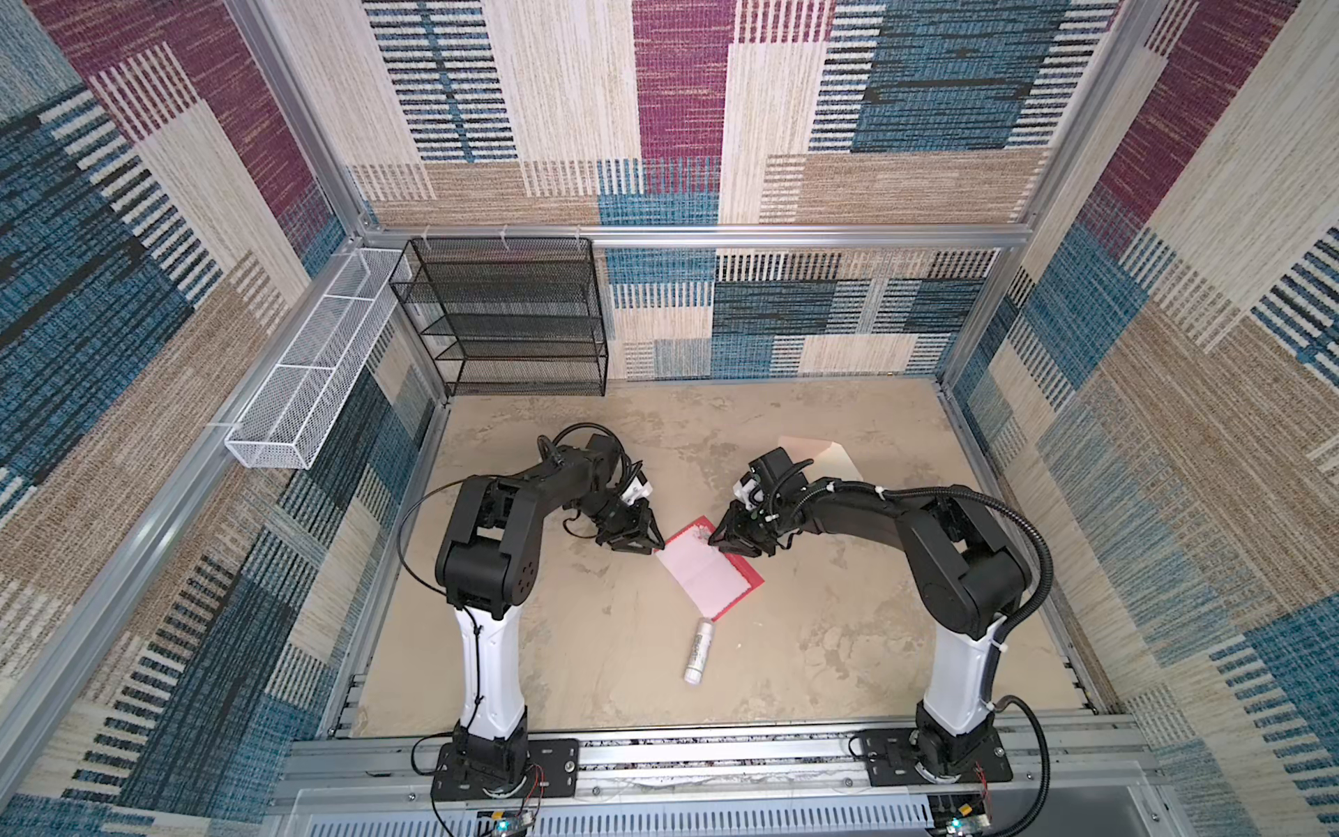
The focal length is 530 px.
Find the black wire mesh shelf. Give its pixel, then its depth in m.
(498, 317), 1.117 m
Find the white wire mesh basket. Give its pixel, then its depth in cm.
(283, 423), 71.3 cm
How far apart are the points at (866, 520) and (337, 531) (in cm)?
83.9
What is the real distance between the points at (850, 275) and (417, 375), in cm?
95.0
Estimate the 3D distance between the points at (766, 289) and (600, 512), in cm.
57.1
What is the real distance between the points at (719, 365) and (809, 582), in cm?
54.3
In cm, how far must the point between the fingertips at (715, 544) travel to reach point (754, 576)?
8.8
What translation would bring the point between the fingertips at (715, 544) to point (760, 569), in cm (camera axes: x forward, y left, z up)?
-2.5, -7.7, -3.9
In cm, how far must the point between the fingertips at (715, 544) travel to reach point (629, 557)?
15.6
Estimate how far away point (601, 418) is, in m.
1.169
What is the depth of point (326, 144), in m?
0.829
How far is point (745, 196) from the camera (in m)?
0.927
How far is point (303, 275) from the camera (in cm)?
82.3
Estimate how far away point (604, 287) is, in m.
1.071
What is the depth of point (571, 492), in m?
0.719
